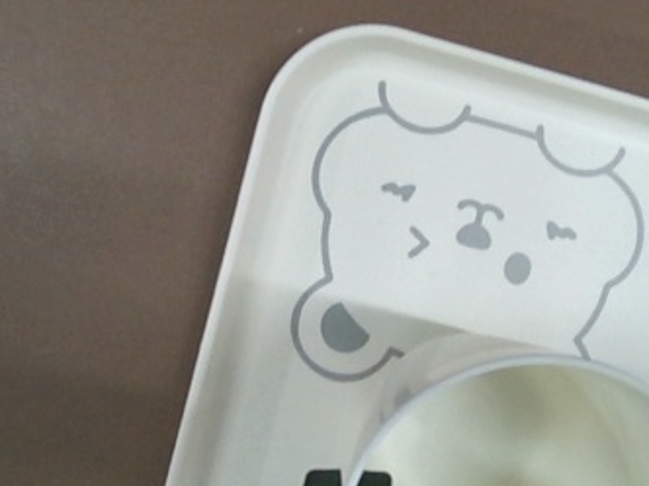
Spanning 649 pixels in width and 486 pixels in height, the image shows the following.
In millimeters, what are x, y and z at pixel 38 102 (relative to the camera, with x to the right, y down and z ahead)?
(-83, -41, 230)

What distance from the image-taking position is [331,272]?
0.226 metres

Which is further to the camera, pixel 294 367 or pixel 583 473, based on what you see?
pixel 294 367

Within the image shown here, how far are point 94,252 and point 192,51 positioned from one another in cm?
6.6

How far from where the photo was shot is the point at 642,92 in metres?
0.229

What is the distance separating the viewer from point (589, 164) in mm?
225

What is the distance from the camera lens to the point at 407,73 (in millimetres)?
225

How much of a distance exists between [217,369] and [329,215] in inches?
2.21

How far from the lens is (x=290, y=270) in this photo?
226 mm

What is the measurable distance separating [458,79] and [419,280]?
0.061m

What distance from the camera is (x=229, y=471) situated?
8.89 inches

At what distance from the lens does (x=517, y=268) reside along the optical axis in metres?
0.226

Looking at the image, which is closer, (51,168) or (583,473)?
(583,473)

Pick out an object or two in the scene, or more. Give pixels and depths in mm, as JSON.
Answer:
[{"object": "cup", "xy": [563, 483], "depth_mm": 208}]

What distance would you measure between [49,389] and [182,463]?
45 mm

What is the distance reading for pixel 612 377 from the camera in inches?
6.99

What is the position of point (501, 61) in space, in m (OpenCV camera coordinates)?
(0.051, -0.053, 0.216)
